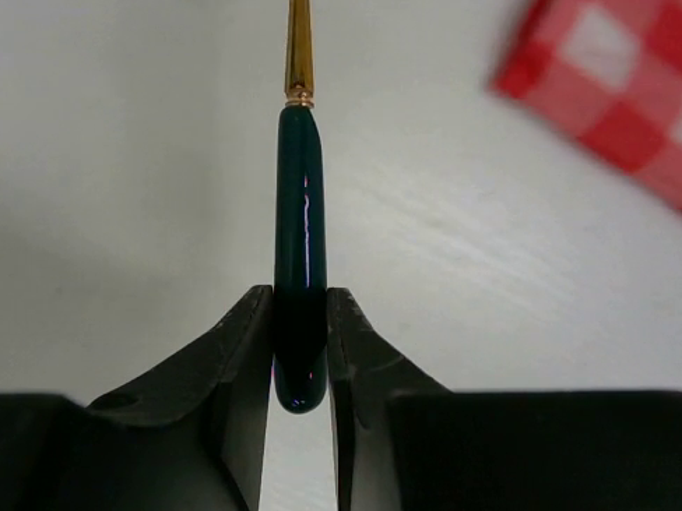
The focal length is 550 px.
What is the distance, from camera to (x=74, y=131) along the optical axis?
21.0 centimetres

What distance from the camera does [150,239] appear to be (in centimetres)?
21.8

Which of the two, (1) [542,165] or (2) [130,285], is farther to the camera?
(1) [542,165]

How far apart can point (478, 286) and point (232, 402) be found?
193mm

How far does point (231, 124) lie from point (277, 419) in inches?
4.94

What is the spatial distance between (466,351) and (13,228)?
0.197 meters

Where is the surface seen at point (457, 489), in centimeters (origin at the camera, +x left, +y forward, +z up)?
(-0.6, 3.1, -1.3)

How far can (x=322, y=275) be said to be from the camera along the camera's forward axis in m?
0.141

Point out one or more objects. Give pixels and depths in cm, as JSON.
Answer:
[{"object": "gold spoon", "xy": [299, 204], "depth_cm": 13.8}]

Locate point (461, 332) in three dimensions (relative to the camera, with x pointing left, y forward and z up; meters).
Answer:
(-0.055, 0.251, -0.035)

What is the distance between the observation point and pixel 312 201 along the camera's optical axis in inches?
5.50

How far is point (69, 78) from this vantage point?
0.684ft

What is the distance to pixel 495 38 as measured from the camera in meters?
0.248

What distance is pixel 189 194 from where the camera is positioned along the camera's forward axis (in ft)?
0.726

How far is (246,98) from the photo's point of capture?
225mm

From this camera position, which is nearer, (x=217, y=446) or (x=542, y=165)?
(x=217, y=446)

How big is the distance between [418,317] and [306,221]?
12.1 cm

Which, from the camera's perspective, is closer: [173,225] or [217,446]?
[217,446]
